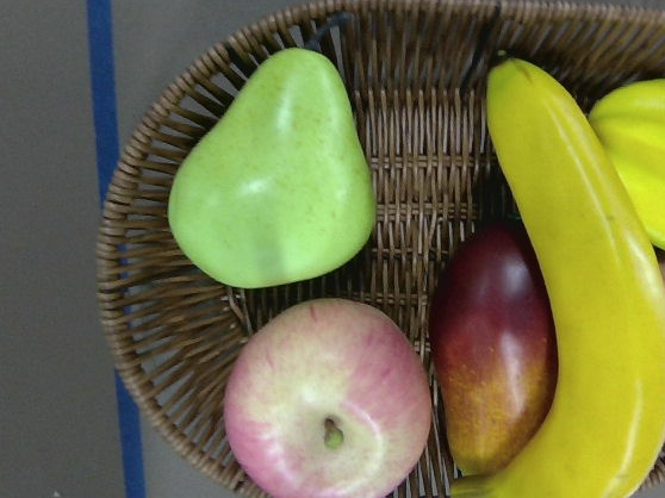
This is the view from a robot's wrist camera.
A speaker who always confuses left and right asks for 'the left one' of the red mango and the banana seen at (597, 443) in this picture. Which do they actually want, the red mango or the banana?
the banana

If I tell you to grab whichever is farther left in the image, which do you take, the red mango or the pear?
the pear

If this photo were rotated 180 degrees, which side would the banana be on, right or left?
left

